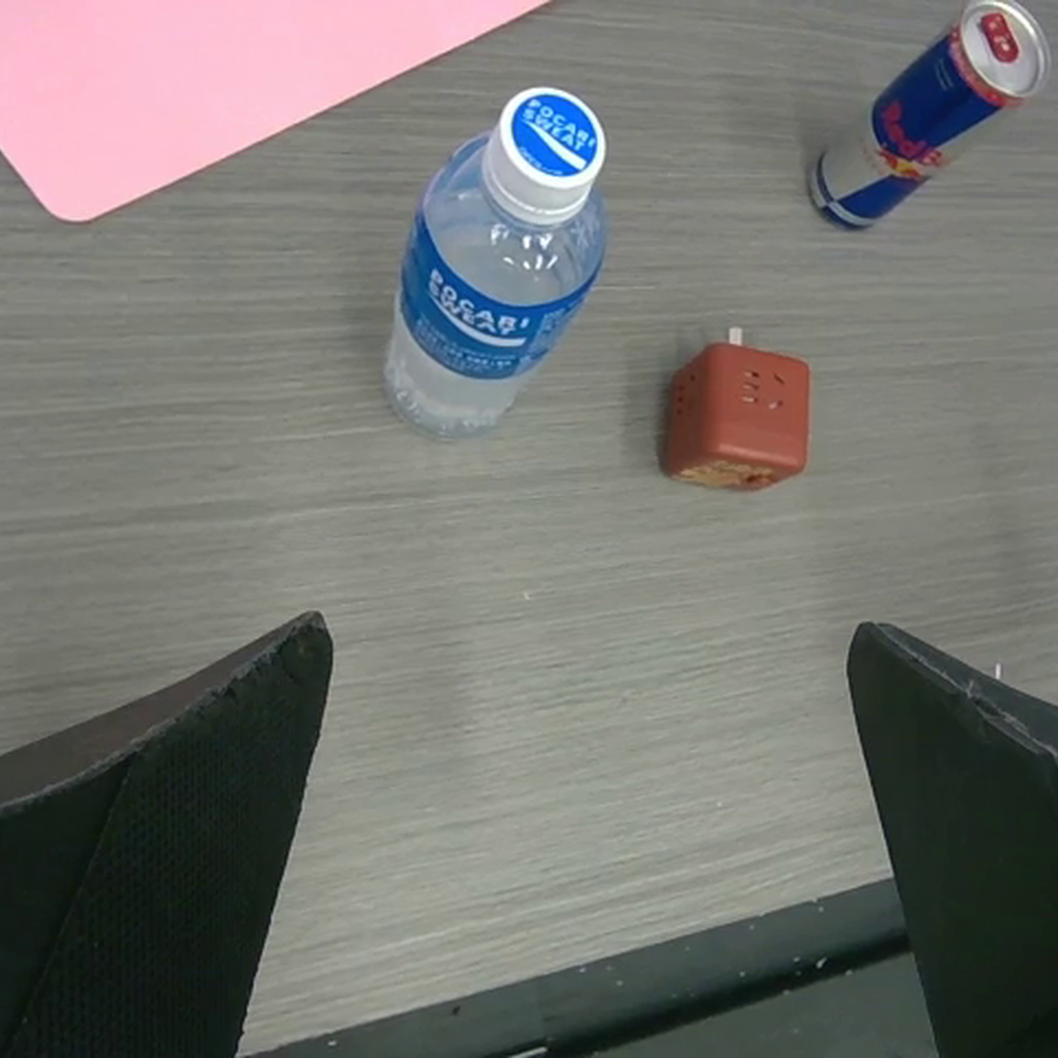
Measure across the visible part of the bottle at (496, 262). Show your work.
Physical span: about 5.9 cm
Endpoints: (410, 236), (589, 290)
Span in pixels = sqrt((589 - 410)^2 + (290 - 236)^2) = 187 px
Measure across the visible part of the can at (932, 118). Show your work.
Physical span: about 4.9 cm
Endpoints: (893, 81), (963, 148)
Span in pixels = sqrt((963 - 893)^2 + (148 - 81)^2) = 97 px
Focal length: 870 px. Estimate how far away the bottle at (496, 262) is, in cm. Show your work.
Depth = focal length * physical span / span in pixels = 870 * 5.9 / 187 = 27.4 cm
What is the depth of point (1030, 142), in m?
0.583
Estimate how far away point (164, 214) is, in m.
0.393
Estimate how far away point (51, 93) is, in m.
0.385
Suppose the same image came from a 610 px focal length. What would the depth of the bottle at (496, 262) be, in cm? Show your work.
Depth = focal length * physical span / span in pixels = 610 * 5.9 / 187 = 19.2 cm
